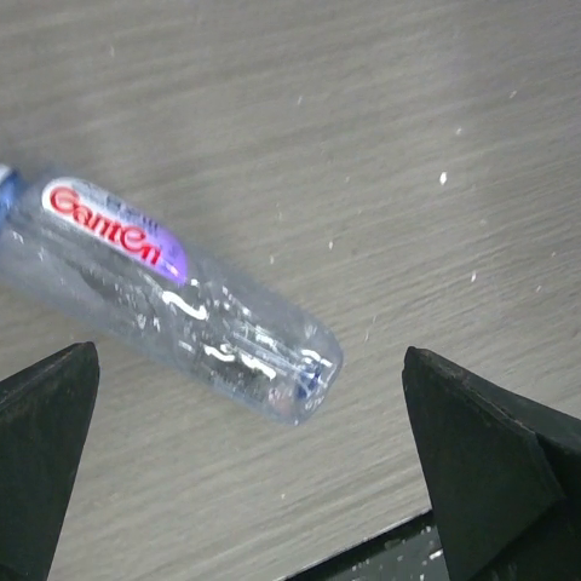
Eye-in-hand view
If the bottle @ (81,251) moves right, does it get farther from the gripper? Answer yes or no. No.
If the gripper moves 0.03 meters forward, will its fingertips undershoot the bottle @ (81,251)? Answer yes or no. Yes.
